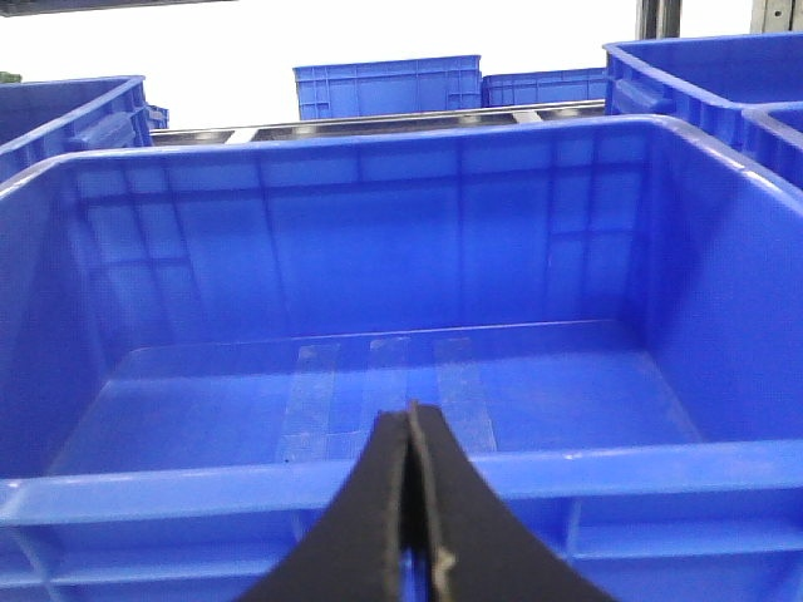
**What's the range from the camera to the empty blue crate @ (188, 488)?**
Close to 6.0 inches.

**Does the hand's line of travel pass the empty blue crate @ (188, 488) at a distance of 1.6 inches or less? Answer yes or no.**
no

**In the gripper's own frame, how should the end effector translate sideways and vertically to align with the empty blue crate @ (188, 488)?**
Move the gripper 2.1 inches left and 1.1 inches down.

